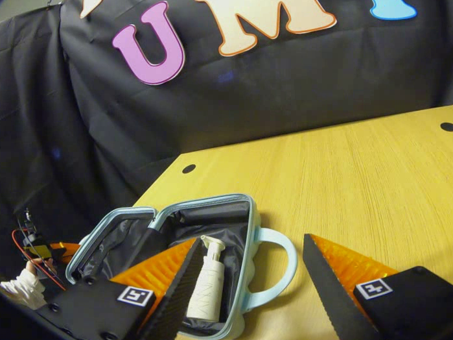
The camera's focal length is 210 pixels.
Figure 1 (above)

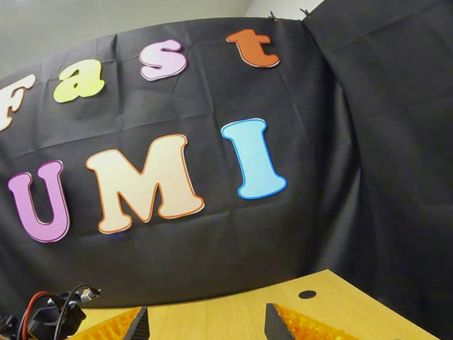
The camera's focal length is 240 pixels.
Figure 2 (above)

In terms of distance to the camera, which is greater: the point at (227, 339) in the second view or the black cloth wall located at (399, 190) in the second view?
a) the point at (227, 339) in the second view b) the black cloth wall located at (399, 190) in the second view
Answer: b
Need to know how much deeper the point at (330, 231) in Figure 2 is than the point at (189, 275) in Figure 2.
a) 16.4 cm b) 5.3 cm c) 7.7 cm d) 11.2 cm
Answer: d
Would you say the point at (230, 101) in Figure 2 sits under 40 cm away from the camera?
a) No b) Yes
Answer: a
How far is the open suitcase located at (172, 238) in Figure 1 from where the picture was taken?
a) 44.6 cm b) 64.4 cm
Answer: a
